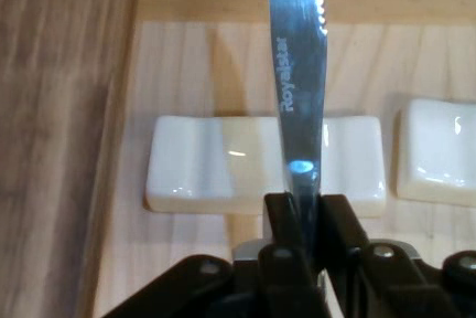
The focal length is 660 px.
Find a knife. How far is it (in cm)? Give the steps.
Position in the image: (299, 33)
Endpoints: (273, 53), (325, 49)
Size in pixels = sqrt((325 - 273)^2 + (53 - 49)^2) = 52 px
Actual size: about 1.4 cm
Distance from the camera = focal length * actual size / size in pixels = 660 * 1.4 / 52 = 17.8 cm
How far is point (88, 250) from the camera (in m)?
0.198
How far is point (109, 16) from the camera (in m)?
0.228
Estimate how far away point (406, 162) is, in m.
0.292
